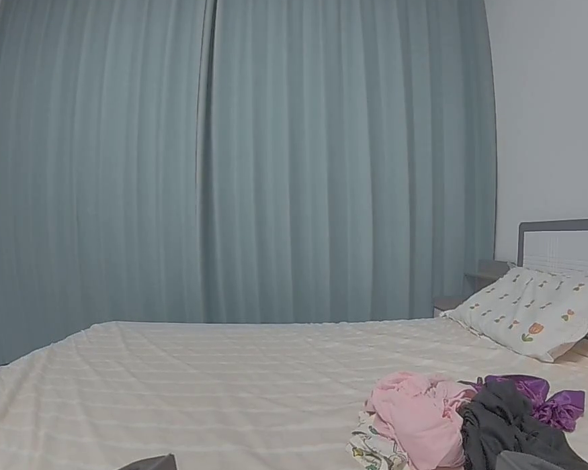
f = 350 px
Estimate the real-world distance between the spot at pixel x=255, y=15 and the spot at pixel x=321, y=331. Use m.
about 1.77 m
Looking at this photo, what's the depth of the spot at pixel x=13, y=319 (m)?
about 1.94 m
Compute the depth of the spot at pixel x=476, y=424 in camera coordinates. Use m.
about 0.45 m
Assess if the spot at pixel x=321, y=331 is at a larger distance from the camera than the spot at pixel x=255, y=15. (yes/no)
no
